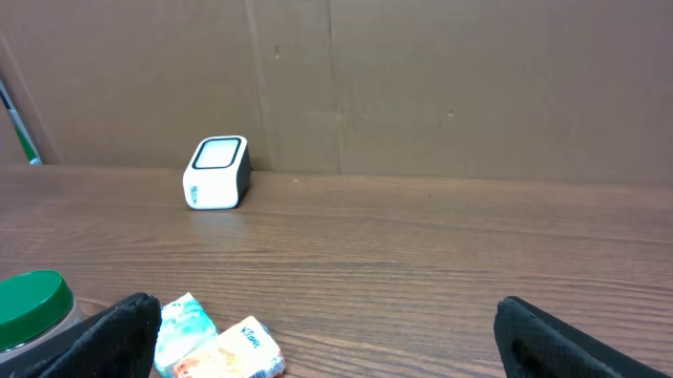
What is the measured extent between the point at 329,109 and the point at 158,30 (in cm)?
36.1

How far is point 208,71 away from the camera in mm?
645

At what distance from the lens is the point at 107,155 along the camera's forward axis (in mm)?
820

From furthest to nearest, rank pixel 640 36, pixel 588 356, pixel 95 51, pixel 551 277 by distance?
pixel 95 51
pixel 640 36
pixel 551 277
pixel 588 356

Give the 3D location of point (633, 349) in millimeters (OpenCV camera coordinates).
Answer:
(247, 133, 278)

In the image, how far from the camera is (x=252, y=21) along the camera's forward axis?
0.58m

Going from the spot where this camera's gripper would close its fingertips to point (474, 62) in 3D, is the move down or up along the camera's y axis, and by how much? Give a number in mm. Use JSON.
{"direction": "up", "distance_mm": 226}

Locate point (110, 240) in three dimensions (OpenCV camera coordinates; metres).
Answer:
(-0.324, 0.078, 0.492)

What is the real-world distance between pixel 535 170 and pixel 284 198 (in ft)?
1.38

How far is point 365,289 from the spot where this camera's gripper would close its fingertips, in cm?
28.3

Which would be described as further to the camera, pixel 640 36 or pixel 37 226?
pixel 37 226

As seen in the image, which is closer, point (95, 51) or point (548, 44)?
point (548, 44)

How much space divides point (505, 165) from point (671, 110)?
22.1 cm

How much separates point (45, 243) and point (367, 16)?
595 mm

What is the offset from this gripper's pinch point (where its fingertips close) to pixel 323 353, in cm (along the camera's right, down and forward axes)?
(-0.9, 11.1, 20.3)

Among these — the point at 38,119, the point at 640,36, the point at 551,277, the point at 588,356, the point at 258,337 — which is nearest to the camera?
the point at 588,356

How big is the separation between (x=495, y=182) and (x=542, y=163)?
76 mm

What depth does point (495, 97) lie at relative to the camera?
529mm

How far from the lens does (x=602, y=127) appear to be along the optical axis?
20.02 inches

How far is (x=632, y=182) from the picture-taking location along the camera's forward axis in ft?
1.74

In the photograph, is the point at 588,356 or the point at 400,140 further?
the point at 400,140

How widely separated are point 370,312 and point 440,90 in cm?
37.5

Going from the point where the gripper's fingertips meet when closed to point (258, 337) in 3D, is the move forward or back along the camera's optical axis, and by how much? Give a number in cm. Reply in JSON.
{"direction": "forward", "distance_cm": 19.1}

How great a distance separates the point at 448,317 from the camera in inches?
12.70

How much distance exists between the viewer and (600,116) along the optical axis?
0.50m

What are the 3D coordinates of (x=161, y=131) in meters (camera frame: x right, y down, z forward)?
(-0.375, -0.122, 0.740)

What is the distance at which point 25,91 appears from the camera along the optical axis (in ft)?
2.65
